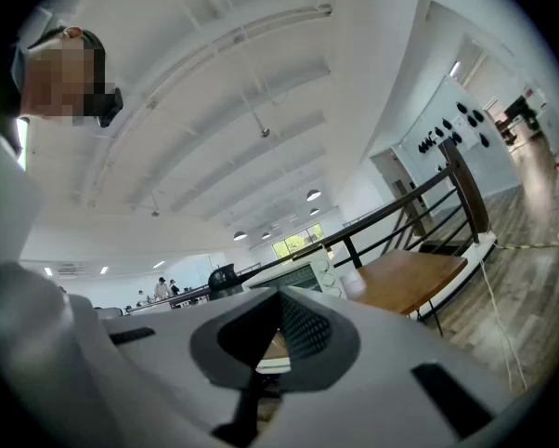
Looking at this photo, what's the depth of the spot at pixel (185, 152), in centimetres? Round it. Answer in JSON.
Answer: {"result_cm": 251}
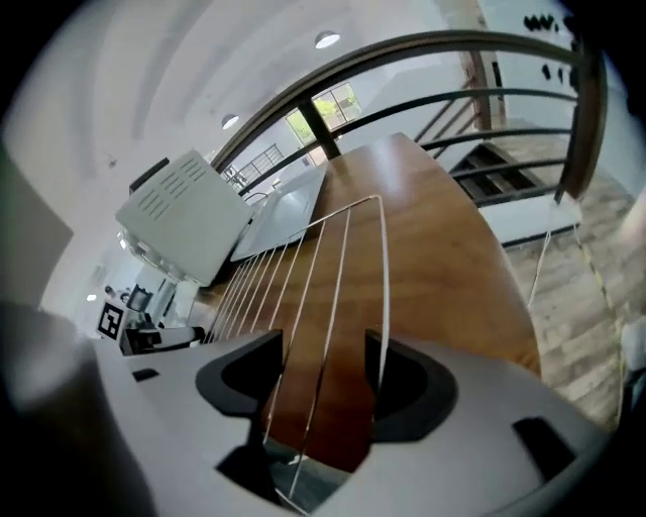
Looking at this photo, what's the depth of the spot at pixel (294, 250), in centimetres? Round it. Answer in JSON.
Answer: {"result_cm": 23}
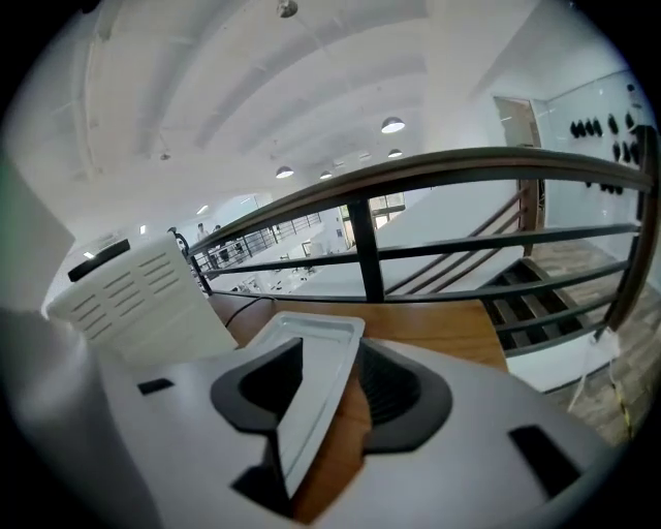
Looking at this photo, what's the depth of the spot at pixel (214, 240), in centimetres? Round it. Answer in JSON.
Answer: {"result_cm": 72}
